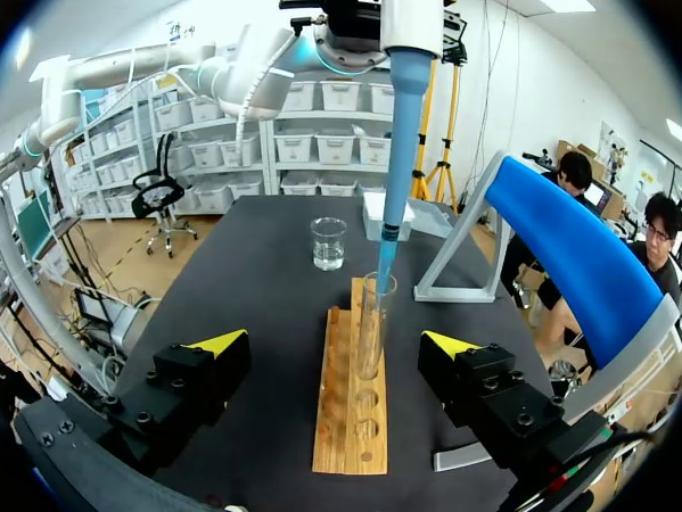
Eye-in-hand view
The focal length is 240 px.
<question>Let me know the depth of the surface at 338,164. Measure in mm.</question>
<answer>1759 mm</answer>
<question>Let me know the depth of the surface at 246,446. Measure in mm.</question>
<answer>200 mm</answer>
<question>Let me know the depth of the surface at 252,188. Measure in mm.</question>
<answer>1933 mm</answer>
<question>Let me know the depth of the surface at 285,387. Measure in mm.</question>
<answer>273 mm</answer>
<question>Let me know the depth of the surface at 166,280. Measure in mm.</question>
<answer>1425 mm</answer>
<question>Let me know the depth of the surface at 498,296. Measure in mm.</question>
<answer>404 mm</answer>
